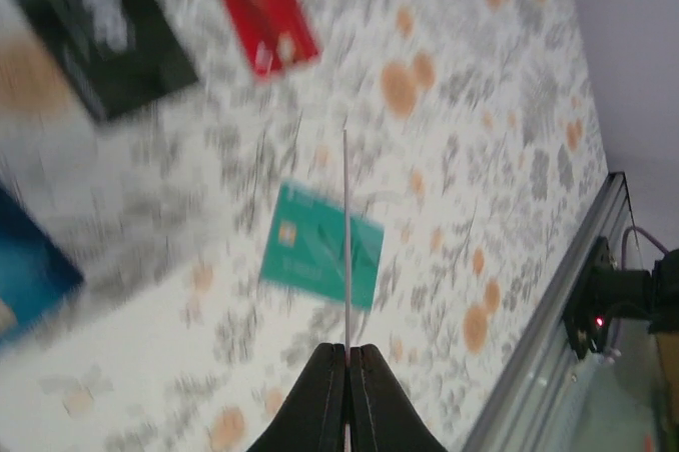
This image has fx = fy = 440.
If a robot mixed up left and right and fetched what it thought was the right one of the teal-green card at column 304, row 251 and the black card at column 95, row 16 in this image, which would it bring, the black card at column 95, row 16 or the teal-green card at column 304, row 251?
the black card
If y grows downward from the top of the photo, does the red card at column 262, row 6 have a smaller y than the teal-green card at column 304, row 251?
yes
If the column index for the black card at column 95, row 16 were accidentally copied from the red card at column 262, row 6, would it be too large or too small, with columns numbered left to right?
too large
